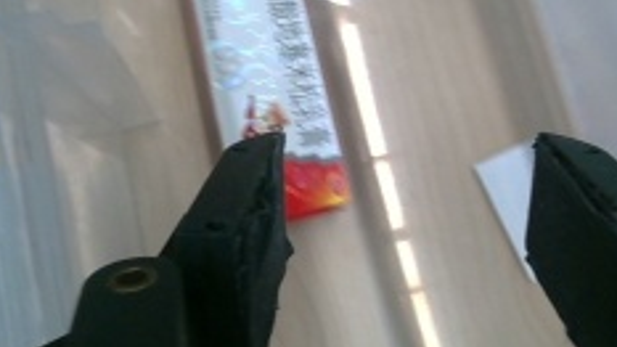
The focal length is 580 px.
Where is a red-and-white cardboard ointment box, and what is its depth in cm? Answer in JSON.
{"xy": [252, 22], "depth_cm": 21.0}
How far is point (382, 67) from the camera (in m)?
0.245
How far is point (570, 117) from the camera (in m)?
0.253
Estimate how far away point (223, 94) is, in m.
0.203
